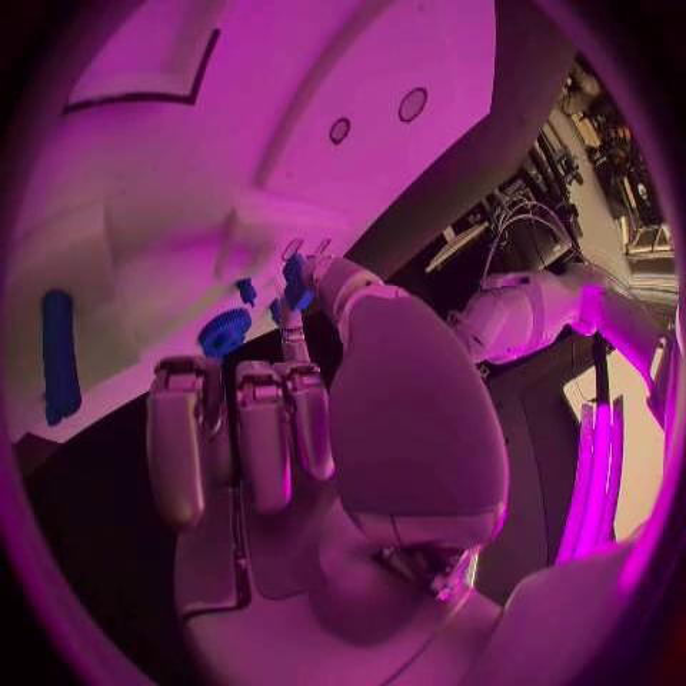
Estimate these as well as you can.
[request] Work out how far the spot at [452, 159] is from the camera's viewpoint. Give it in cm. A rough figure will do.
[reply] Its depth is about 16 cm.
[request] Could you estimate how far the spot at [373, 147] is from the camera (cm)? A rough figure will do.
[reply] The spot at [373, 147] sits about 10 cm away.
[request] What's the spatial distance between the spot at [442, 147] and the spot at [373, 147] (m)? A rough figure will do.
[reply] Straight line: 0.10 m.
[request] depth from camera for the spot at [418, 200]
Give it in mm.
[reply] Roughly 221 mm.
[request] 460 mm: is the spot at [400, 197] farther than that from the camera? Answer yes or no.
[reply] no
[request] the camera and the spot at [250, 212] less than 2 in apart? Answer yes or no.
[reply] no
